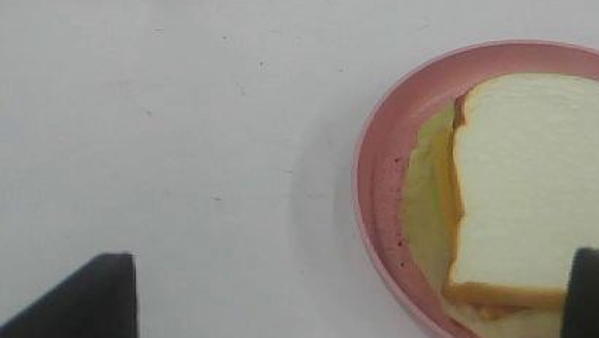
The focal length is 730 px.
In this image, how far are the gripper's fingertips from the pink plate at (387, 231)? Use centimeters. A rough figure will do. 28 centimetres
